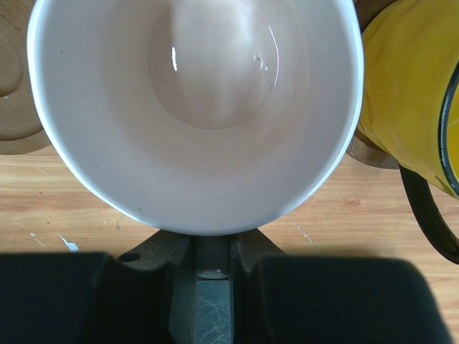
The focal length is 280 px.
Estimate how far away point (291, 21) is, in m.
0.11
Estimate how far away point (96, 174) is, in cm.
8.8
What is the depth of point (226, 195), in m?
0.10
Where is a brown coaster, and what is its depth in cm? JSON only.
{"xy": [23, 135], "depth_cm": 16.6}
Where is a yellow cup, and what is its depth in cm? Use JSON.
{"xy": [410, 111], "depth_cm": 9.5}
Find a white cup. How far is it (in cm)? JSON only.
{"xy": [203, 115], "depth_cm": 14.4}
